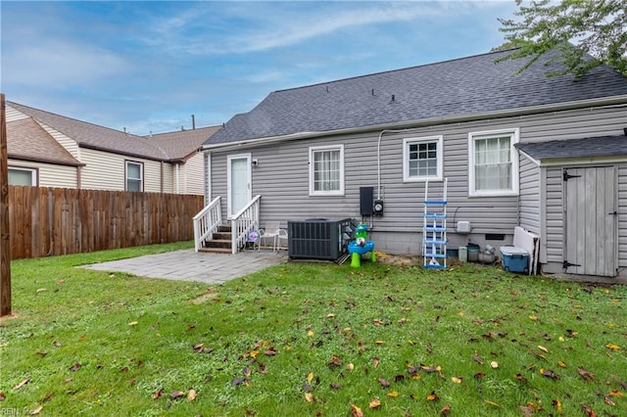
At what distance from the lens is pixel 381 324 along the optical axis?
3.34m

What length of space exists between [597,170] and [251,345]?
20.3 feet

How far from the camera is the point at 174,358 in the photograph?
264 centimetres

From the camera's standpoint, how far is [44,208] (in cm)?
798

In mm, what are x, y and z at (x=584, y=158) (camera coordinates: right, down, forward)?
(4577, -852, 5227)

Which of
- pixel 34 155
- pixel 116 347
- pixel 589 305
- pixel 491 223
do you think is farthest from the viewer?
pixel 34 155

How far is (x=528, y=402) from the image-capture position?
2045 millimetres

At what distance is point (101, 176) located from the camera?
1271cm

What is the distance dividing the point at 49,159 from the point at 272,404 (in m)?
12.9

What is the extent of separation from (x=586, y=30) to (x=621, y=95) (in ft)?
6.17

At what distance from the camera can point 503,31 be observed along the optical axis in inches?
290

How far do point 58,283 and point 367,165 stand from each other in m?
6.89

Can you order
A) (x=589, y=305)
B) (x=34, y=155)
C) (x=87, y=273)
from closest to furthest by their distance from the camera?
(x=589, y=305), (x=87, y=273), (x=34, y=155)

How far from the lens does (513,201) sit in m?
6.85

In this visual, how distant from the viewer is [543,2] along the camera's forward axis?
689 cm

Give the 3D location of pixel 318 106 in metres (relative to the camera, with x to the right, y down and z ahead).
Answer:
(0.18, -3.39, 10.24)

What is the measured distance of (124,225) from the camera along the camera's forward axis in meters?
10.0

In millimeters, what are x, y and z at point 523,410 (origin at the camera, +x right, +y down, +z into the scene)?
(1332, 1282, 1961)

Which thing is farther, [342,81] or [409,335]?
[342,81]

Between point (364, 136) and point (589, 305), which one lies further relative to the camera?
point (364, 136)

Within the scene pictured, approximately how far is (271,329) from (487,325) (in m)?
2.29

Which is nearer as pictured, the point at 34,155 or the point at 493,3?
the point at 493,3

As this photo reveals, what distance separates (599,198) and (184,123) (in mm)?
35590
